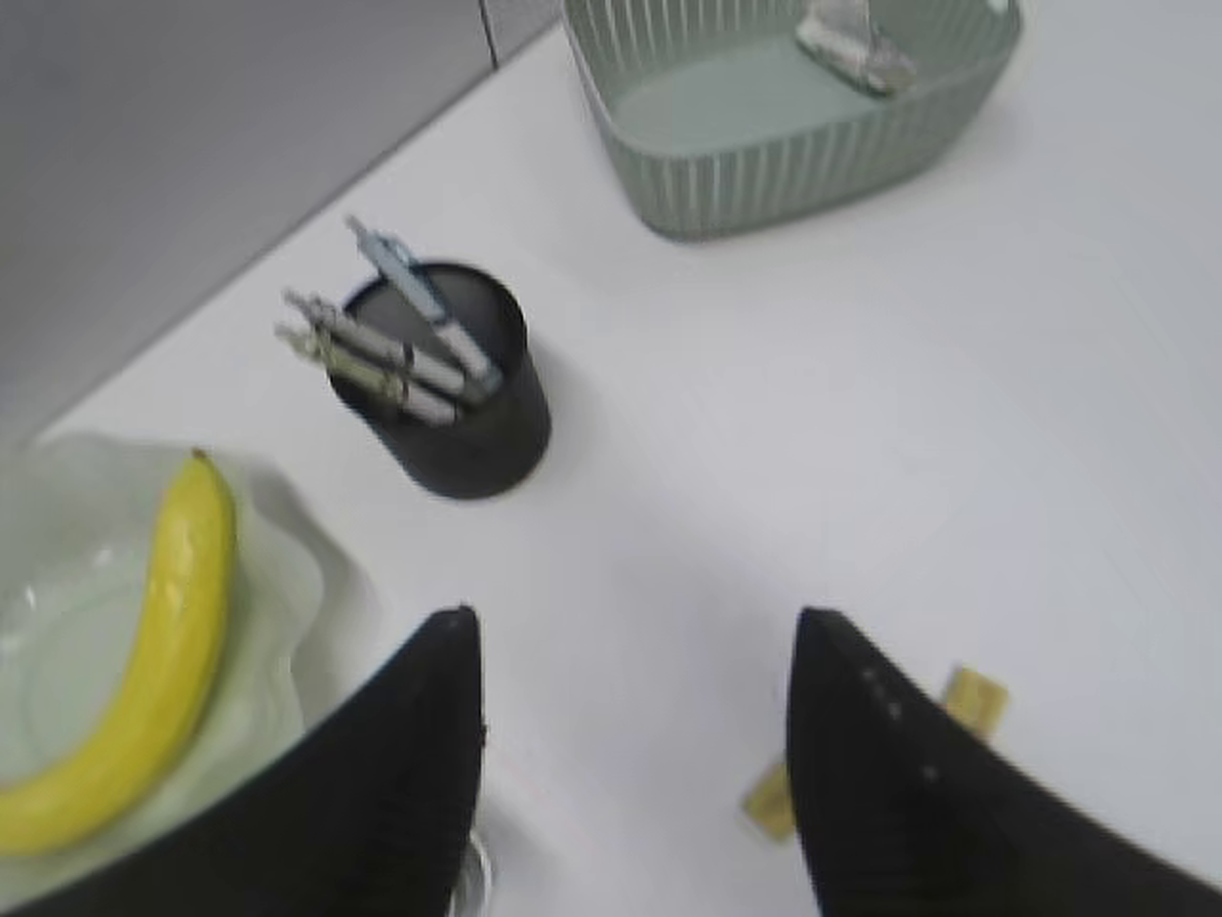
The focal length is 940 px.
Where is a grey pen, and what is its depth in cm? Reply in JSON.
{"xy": [417, 402], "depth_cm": 37.2}
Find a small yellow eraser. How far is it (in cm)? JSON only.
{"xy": [974, 698], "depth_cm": 39.5}
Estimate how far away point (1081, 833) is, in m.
0.072
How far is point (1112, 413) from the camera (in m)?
0.451
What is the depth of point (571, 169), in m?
0.531
